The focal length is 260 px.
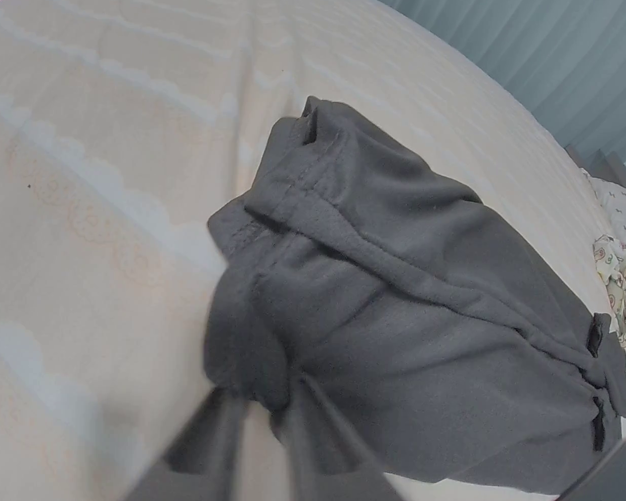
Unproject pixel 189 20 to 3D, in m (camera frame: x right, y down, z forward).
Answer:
(-0.119, -0.245, 0.198)

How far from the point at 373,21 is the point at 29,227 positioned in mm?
700

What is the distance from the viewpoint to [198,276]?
0.094 m

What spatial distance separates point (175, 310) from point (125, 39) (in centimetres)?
24.1

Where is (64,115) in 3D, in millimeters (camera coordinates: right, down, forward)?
(-139, -79, 97)

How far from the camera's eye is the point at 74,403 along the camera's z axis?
0.188ft

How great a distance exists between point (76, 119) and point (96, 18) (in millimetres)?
190

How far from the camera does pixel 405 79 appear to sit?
0.312 metres

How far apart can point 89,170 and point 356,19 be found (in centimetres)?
56.5

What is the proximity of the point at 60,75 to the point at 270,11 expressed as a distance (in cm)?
28.8

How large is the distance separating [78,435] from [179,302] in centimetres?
6.1

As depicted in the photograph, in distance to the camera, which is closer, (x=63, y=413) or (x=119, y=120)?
(x=63, y=413)

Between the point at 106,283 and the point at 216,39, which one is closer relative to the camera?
the point at 106,283

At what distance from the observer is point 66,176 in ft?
0.282

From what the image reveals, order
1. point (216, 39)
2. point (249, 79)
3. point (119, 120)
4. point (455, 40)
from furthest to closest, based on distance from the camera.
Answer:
1. point (455, 40)
2. point (216, 39)
3. point (249, 79)
4. point (119, 120)

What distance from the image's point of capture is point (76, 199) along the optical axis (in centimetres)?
8.5

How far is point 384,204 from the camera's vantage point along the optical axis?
0.403 feet

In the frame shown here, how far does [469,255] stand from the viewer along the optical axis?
5.64 inches

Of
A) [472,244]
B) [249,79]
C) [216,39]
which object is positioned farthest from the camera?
[216,39]

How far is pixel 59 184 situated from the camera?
83 mm

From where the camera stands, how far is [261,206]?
0.097 meters

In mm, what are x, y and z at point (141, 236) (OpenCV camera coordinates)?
(-69, -5, 92)

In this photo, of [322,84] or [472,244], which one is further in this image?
[322,84]
